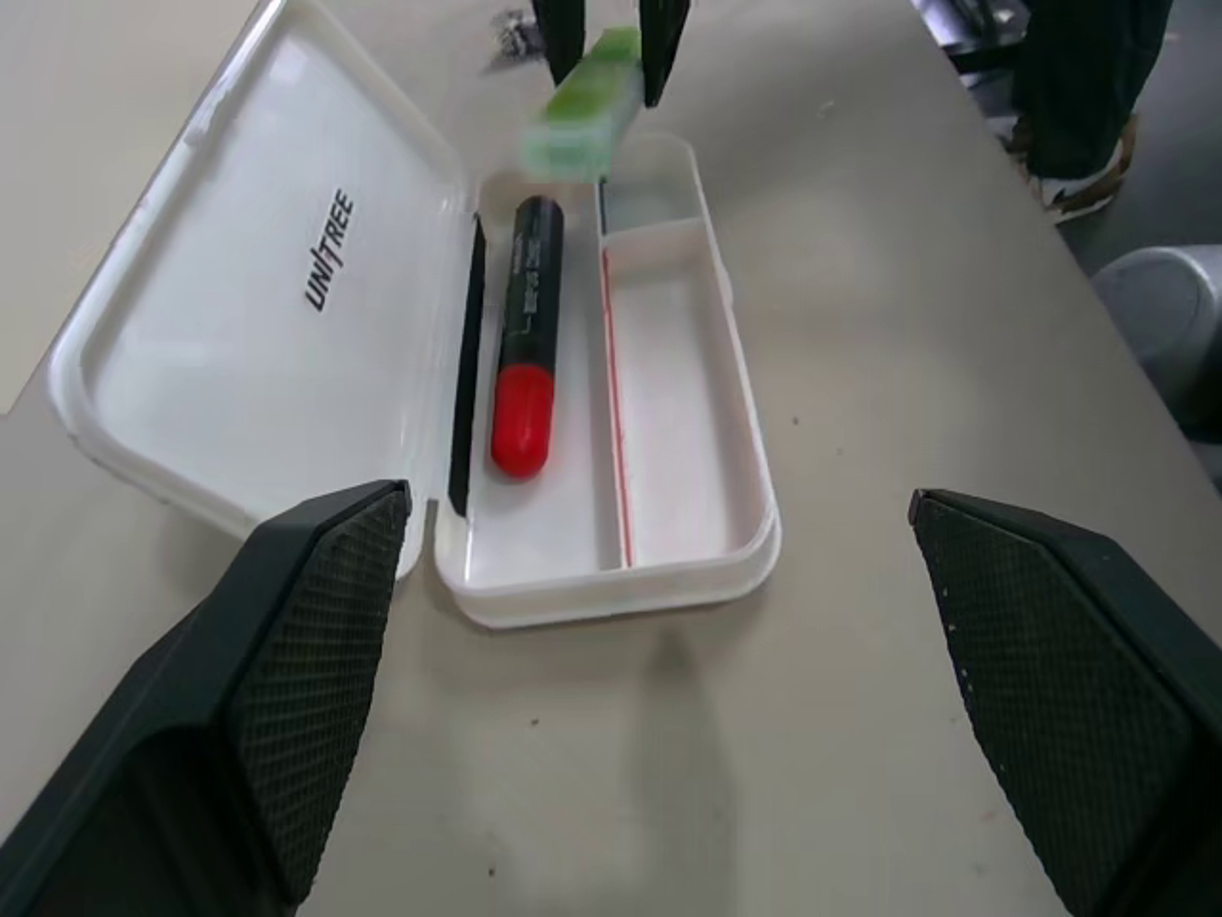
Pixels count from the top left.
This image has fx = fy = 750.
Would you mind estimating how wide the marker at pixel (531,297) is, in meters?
Best guess: 0.016 m.
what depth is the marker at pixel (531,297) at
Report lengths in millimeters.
It's 236 mm away.
